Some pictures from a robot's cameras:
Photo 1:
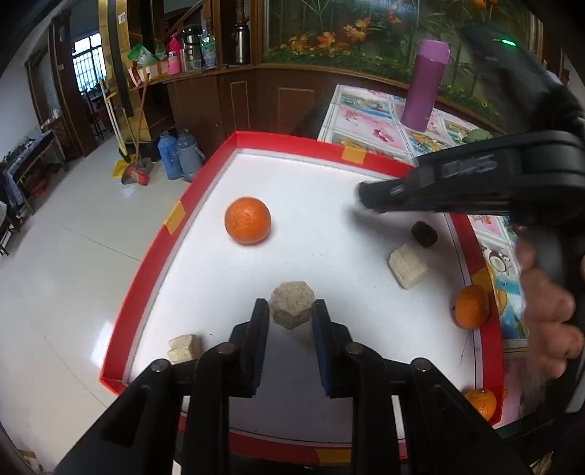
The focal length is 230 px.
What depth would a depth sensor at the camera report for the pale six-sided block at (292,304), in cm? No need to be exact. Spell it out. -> Twelve centimetres.
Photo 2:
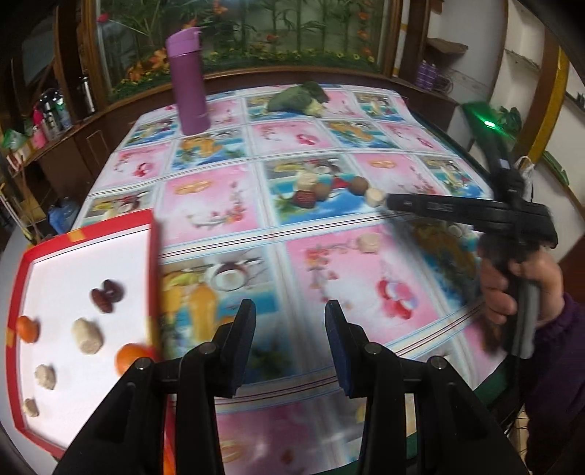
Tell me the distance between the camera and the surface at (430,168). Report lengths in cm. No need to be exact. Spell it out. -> Thirty-four centimetres.
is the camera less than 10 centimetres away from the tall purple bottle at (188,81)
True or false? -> False.
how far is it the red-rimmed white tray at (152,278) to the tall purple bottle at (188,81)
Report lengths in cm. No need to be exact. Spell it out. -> Thirty-five centimetres.
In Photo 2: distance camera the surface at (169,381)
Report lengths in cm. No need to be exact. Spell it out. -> Six centimetres.
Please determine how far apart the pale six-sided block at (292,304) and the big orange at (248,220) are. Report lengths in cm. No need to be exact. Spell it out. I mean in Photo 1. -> Six centimetres.
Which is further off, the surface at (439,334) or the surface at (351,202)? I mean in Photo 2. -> The surface at (351,202).
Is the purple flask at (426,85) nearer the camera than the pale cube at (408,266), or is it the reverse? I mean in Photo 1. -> The pale cube.
